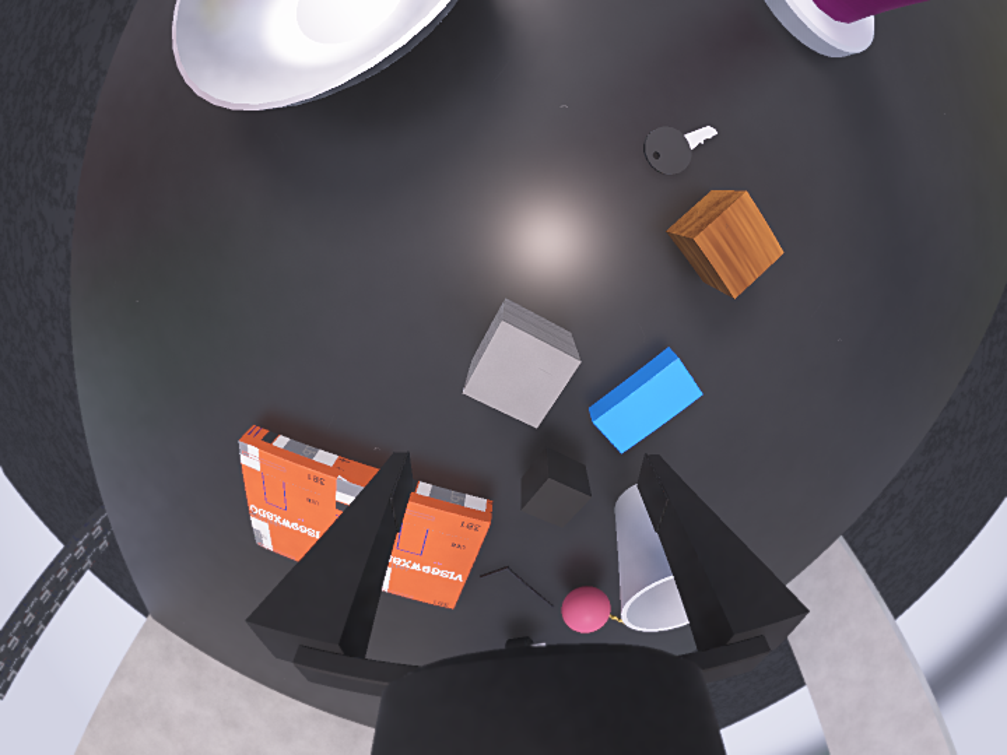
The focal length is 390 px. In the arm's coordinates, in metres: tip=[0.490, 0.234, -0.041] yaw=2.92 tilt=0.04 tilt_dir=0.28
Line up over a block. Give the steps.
Block: at (645, 400)
Going straight down, the gripper lands at: (526, 406)
Error right in the picture ~ 0.067 m
Error up in the picture ~ -0.007 m
Picture right, in the arm's axes = (cos(yaw), sin(yaw)) = (cos(2.92), sin(2.92)) = (-0.976, 0.220)
Picture up, in the arm's axes = (-sin(yaw), cos(yaw)) = (-0.220, -0.976)
Move = error right * picture right + error up * picture up = 0.067 * (-0.976, 0.220) + (-0.007) * (-0.220, -0.976) = (-0.064, 0.022) m
Target = tip + move = (0.490, 0.234) + (-0.064, 0.022) = (0.426, 0.256) m
Distance to move = sqrt((-0.064)**2 + 0.022**2) = 0.068 m
Lined up to begin with (within 0.02 m)? 0.068 >= 0.02, so no
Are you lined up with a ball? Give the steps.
Ball: at (586, 608)
Going straight down, the gripper lands at: (526, 406)
Error right in the picture ~ 0.059 m
Error up in the picture ~ -0.197 m
Picture right, in the arm's axes = (cos(yaw), sin(yaw)) = (cos(2.92), sin(2.92)) = (-0.976, 0.220)
Picture up, in the arm's axes = (-sin(yaw), cos(yaw)) = (-0.220, -0.976)
Move = error right * picture right + error up * picture up = 0.059 * (-0.976, 0.220) + (-0.197) * (-0.220, -0.976) = (-0.014, 0.205) m
Target = tip + move = (0.490, 0.234) + (-0.014, 0.205) = (0.476, 0.439) m
Distance to move = sqrt((-0.014)**2 + 0.205**2) = 0.205 m
Lined up (within 0.02 m)? 0.205 >= 0.02, so no
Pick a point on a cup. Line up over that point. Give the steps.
Cup: at (644, 571)
Going straight down, the gripper lands at: (526, 406)
Error right in the picture ~ 0.069 m
Error up in the picture ~ -0.083 m
Picture right, in the arm's axes = (cos(yaw), sin(yaw)) = (cos(2.92), sin(2.92)) = (-0.976, 0.220)
Picture up, in the arm's axes = (-sin(yaw), cos(yaw)) = (-0.220, -0.976)
Move = error right * picture right + error up * picture up = 0.069 * (-0.976, 0.220) + (-0.083) * (-0.220, -0.976) = (-0.049, 0.096) m
Target = tip + move = (0.490, 0.234) + (-0.049, 0.096) = (0.441, 0.330) m
Distance to move = sqrt((-0.049)**2 + 0.096**2) = 0.108 m
Lined up to begin with (within 0.02 m)? 0.108 >= 0.02, so no
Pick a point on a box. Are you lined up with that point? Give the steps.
Box: at (327, 483)
Going straight down, the gripper lands at: (526, 406)
Error right in the picture ~ -0.129 m
Error up in the picture ~ -0.076 m
Picture right, in the arm's axes = (cos(yaw), sin(yaw)) = (cos(2.92), sin(2.92)) = (-0.976, 0.220)
Picture up, in the arm's axes = (-sin(yaw), cos(yaw)) = (-0.220, -0.976)
Move = error right * picture right + error up * picture up = -0.129 * (-0.976, 0.220) + (-0.076) * (-0.220, -0.976) = (0.143, 0.046) m
Target = tip + move = (0.490, 0.234) + (0.143, 0.046) = (0.633, 0.280) m
Distance to move = sqrt(0.143**2 + 0.046**2) = 0.150 m
Lined up (within 0.02 m)? 0.150 >= 0.02, so no
